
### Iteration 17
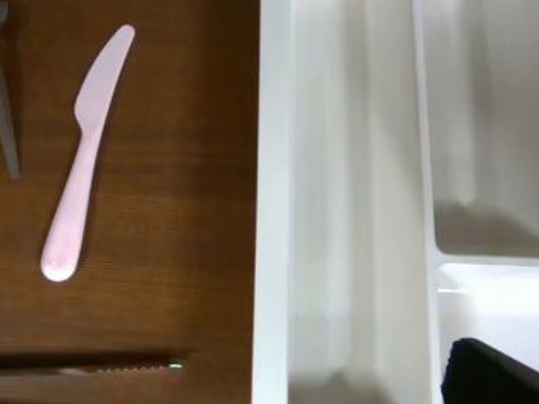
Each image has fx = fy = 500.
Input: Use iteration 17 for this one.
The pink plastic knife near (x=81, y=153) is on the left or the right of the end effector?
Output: Left.

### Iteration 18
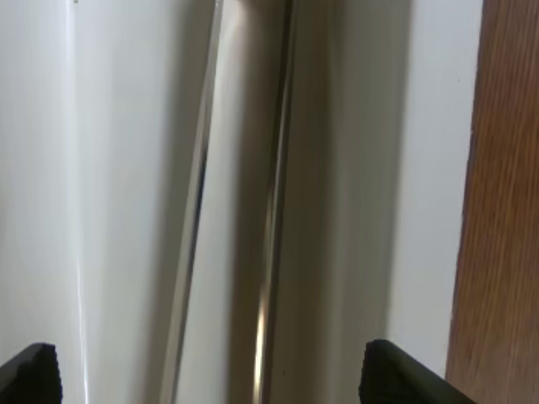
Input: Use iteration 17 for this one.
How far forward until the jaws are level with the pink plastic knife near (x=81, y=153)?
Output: Approximately 22.2 centimetres.
